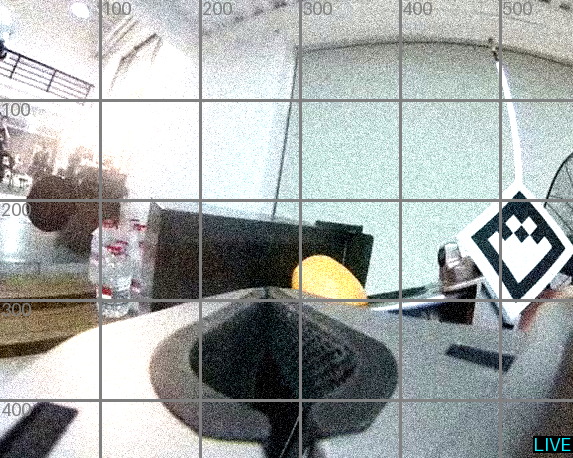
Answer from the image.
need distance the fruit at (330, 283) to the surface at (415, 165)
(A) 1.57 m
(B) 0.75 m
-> A
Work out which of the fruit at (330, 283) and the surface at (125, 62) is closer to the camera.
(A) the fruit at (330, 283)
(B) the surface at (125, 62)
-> A
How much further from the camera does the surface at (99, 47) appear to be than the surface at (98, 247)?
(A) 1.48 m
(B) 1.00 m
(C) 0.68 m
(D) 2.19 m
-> D
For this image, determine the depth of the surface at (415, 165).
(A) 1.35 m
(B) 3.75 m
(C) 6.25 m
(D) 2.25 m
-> A
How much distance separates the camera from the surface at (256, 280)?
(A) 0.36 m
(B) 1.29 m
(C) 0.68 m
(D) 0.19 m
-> A
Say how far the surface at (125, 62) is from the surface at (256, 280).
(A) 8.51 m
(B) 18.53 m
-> A
